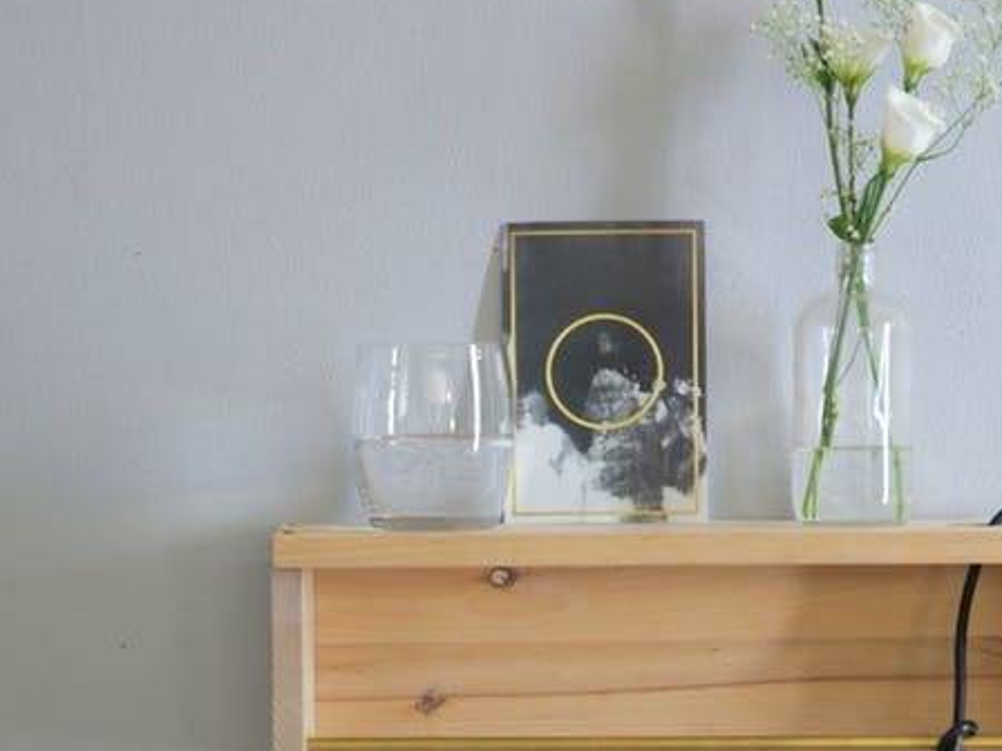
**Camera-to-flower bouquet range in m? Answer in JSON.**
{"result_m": 1.68}

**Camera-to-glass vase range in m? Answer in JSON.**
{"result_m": 1.70}

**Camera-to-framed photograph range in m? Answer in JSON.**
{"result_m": 1.72}

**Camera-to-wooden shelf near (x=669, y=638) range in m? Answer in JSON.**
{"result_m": 1.72}

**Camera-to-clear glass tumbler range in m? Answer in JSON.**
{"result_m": 1.64}

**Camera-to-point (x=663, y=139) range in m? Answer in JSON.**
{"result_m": 1.73}

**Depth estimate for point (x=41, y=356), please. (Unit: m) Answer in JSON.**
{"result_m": 1.74}

